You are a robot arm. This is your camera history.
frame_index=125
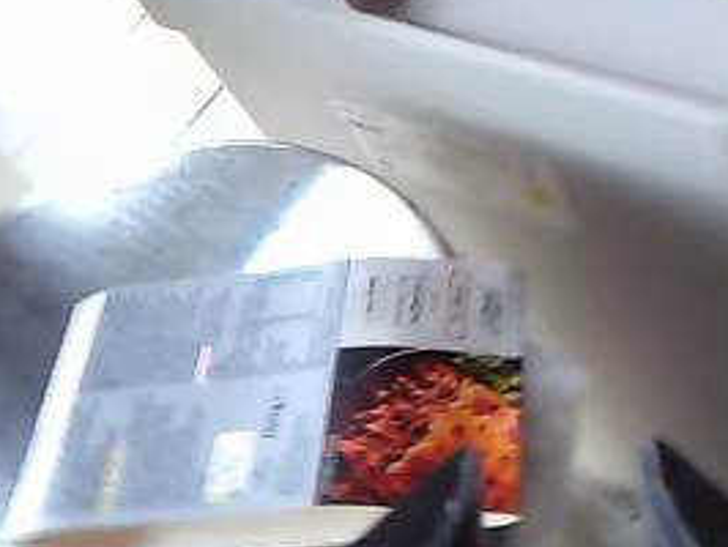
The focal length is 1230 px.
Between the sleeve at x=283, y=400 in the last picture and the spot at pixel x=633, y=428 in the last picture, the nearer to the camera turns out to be the sleeve at x=283, y=400 in the last picture.
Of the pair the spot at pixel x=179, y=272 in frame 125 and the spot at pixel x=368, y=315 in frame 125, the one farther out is the spot at pixel x=179, y=272 in frame 125.
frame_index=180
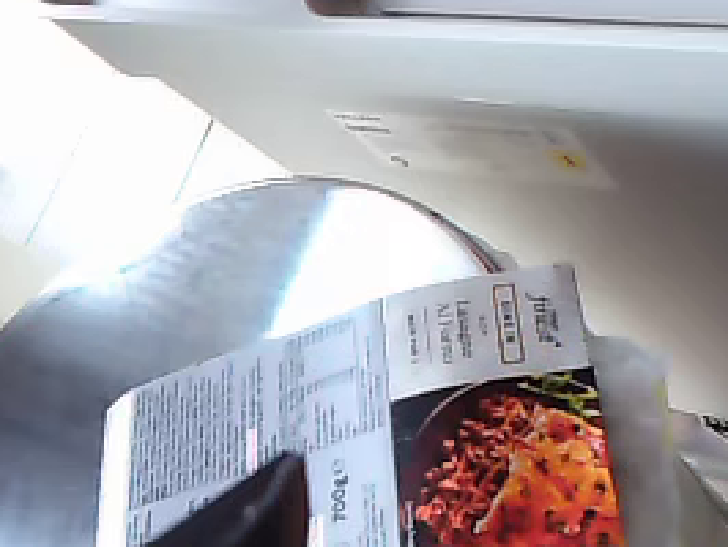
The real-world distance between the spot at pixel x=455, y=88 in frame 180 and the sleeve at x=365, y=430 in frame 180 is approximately 0.17 meters.
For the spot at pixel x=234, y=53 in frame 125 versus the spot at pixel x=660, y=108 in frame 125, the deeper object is the spot at pixel x=234, y=53 in frame 125.
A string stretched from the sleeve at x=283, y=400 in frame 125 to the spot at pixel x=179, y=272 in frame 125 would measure 0.12 meters.
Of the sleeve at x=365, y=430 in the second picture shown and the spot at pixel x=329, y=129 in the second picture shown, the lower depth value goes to the sleeve at x=365, y=430 in the second picture shown.
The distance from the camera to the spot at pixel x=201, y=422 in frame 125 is 0.41 meters.
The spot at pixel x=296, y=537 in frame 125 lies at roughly 0.39 meters from the camera.
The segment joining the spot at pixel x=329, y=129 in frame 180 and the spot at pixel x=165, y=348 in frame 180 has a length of 0.16 meters.
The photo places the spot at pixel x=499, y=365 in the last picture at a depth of 0.36 meters.
